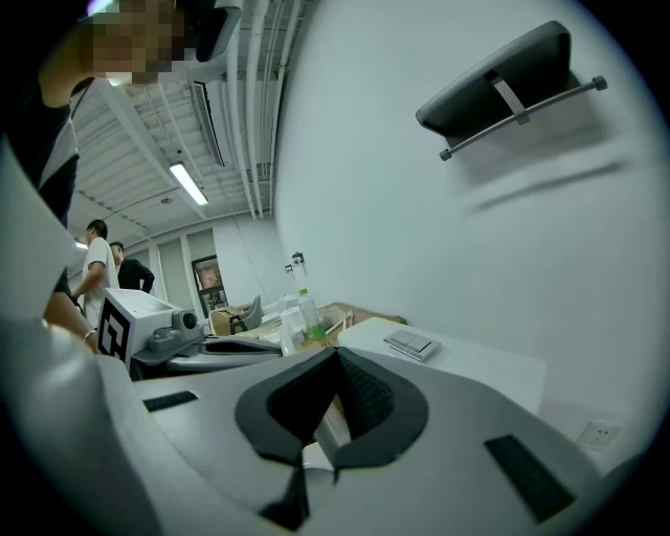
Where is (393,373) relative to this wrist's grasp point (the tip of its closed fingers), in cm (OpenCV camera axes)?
(3.4, -0.2, -4.0)

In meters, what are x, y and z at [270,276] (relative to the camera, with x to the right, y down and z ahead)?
(-1.589, 0.208, 3.605)

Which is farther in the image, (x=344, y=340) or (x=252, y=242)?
(x=252, y=242)

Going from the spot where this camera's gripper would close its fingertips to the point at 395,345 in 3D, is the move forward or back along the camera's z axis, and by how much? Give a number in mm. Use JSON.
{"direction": "forward", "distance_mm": 121}

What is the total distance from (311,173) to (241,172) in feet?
5.89

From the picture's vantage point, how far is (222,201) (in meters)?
2.89

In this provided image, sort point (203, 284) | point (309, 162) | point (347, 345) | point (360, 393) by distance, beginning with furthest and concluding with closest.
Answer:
1. point (203, 284)
2. point (309, 162)
3. point (347, 345)
4. point (360, 393)

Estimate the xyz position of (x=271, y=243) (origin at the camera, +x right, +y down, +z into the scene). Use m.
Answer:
(-1.595, -0.603, 3.661)

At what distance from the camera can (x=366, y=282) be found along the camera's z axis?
2.106ft

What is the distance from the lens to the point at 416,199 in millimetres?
341

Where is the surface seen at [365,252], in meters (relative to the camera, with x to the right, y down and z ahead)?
(0.110, -0.059, 0.600)

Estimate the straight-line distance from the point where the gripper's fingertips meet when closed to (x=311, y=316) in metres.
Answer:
0.47

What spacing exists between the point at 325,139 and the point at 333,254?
23.78 inches

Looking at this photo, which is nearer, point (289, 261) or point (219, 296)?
point (289, 261)

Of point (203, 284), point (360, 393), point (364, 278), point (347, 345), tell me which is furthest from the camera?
point (203, 284)

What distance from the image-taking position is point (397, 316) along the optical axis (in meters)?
0.51

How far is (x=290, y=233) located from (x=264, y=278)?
2005mm

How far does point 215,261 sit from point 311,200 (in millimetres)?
3710

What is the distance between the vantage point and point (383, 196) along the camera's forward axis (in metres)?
0.43

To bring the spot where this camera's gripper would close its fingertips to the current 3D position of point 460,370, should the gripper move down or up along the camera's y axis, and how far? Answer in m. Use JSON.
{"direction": "down", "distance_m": 0.066}

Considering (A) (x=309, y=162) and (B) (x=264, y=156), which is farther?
(B) (x=264, y=156)

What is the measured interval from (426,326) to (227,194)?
12.613 feet

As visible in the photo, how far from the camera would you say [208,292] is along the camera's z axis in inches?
129.22

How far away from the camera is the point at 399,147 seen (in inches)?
12.93

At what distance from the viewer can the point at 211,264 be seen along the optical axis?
3.34 meters

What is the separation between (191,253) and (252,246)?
5.526 ft

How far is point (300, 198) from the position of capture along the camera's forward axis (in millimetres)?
1235
